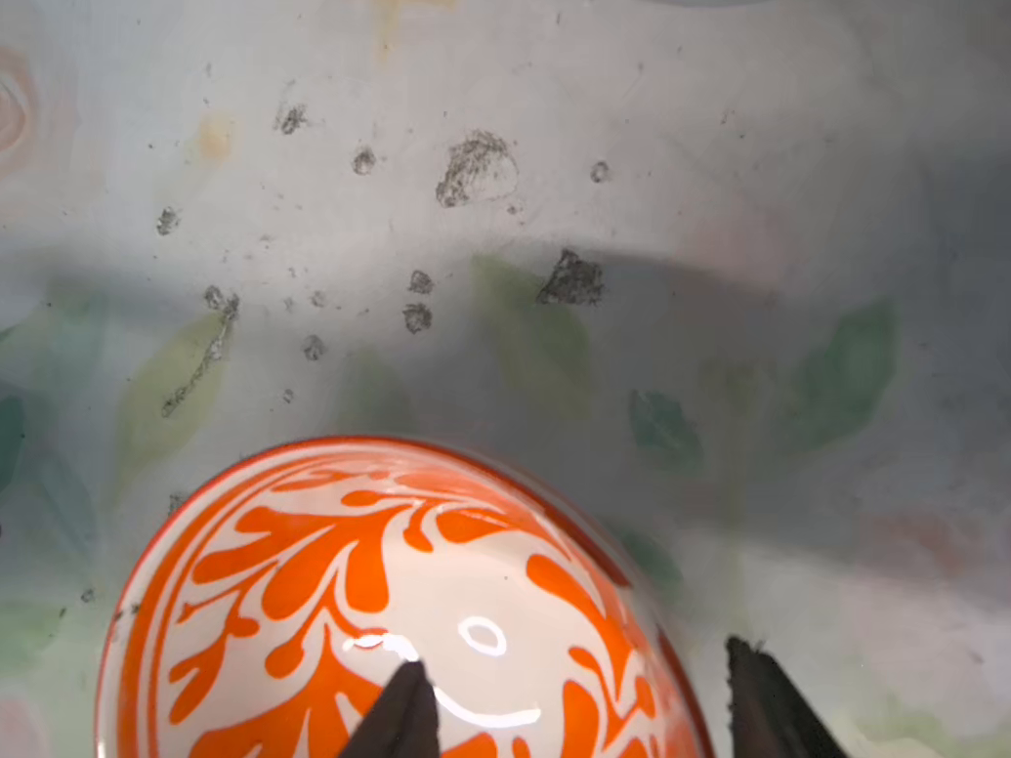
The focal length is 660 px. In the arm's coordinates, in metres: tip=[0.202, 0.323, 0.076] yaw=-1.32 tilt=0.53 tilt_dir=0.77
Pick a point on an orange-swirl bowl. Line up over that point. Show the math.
Orange-swirl bowl: at (332, 595)
Where the gripper would land: (642, 525)
Gap right in the image: about -0.061 m
Gap up in the image: about -0.009 m
Image right, in the arm's axes = (cos(yaw), sin(yaw)) = (cos(-1.32), sin(-1.32)) = (0.248, -0.969)
Image up, in the arm's axes = (-sin(yaw), cos(yaw)) = (0.969, 0.248)
Move = gap right * image right + gap up * image up = -0.061 * (0.248, -0.969) + (-0.009) * (0.969, 0.248) = (-0.024, 0.057) m
Target = tip + move = (0.202, 0.323) + (-0.024, 0.057) = (0.178, 0.380) m
Length of the move = sqrt((-0.024)^2 + 0.057^2) = 0.062 m
Already lined up (within 0.02 m)? 0.062 >= 0.02, so no
